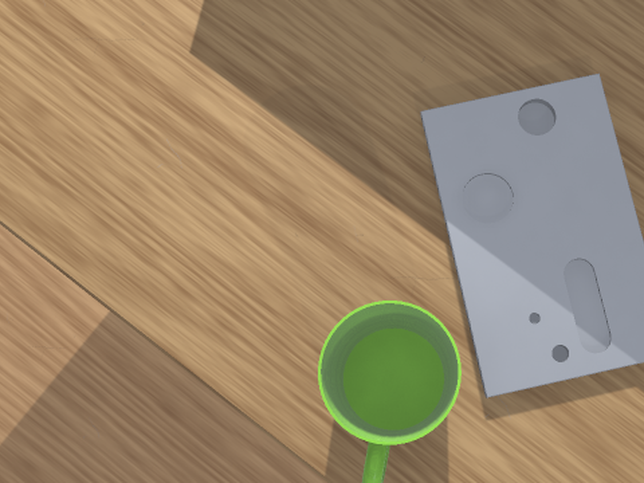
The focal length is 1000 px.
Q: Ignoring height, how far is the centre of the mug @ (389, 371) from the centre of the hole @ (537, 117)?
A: Around 17.8 centimetres
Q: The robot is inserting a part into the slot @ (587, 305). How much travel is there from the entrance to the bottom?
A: Around 0.3 centimetres
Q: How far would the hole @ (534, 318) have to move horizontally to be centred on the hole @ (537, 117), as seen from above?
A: Around 12.2 centimetres
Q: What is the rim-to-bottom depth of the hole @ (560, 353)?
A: Around 0.7 centimetres
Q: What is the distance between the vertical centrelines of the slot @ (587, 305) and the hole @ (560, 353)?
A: Around 3.2 centimetres
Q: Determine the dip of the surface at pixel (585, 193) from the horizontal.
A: Around 0°
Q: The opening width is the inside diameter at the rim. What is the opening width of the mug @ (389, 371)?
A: Around 6.8 centimetres
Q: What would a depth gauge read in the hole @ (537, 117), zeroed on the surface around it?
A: Around 0.7 centimetres
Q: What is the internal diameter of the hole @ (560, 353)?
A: Around 1.0 centimetres
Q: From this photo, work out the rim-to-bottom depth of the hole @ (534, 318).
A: Around 0.4 centimetres
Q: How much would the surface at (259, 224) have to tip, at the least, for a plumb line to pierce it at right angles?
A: Around 0°
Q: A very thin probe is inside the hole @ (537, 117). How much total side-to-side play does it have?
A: Around 2.3 centimetres
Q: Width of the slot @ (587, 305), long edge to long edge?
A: Around 1.9 centimetres
